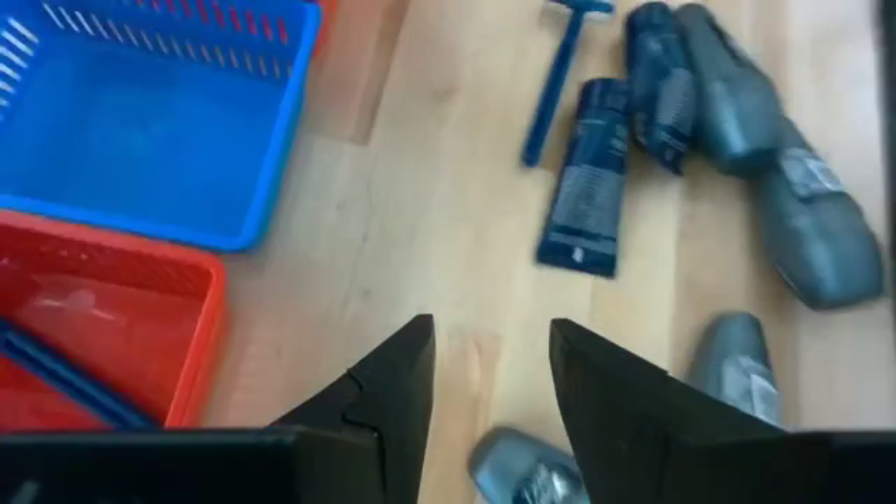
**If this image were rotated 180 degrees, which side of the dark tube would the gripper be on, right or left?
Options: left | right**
right

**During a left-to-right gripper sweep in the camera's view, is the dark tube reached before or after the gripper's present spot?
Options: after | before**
after

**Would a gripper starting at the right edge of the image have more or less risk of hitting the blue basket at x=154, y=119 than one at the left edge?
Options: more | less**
less

